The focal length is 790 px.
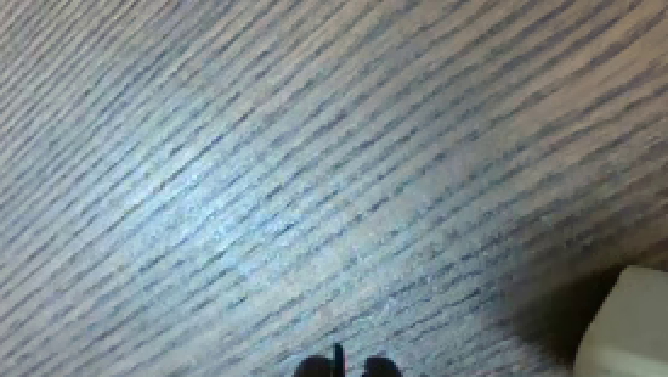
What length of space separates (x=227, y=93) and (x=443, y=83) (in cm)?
3.9

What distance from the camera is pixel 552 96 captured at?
0.104 metres

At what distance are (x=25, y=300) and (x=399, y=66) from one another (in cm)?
9.9

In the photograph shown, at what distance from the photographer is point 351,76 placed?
11.9cm

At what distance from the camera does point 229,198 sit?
0.135 m

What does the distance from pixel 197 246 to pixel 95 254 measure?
26 millimetres

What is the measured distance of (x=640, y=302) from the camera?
89 mm

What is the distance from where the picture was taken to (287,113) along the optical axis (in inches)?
4.94

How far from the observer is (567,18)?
10.1 centimetres

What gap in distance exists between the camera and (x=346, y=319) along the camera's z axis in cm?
12.8

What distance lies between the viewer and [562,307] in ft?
0.360

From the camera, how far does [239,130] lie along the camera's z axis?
131 millimetres

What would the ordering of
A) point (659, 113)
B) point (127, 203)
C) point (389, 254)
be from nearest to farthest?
point (659, 113) → point (389, 254) → point (127, 203)

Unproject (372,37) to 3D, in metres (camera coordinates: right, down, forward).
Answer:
(0.006, -0.022, 0.116)

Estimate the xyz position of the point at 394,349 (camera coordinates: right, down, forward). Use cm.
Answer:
(0.9, 2.4, 12.4)

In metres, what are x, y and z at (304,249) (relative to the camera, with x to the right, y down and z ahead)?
(-0.005, 0.010, 0.129)

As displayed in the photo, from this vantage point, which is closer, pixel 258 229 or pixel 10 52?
pixel 258 229

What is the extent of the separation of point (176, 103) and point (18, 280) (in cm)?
5.9

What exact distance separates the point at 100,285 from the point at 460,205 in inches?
3.01

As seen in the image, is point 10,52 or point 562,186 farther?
point 10,52

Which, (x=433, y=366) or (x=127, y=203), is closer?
(x=433, y=366)

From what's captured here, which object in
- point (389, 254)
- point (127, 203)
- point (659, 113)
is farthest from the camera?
point (127, 203)
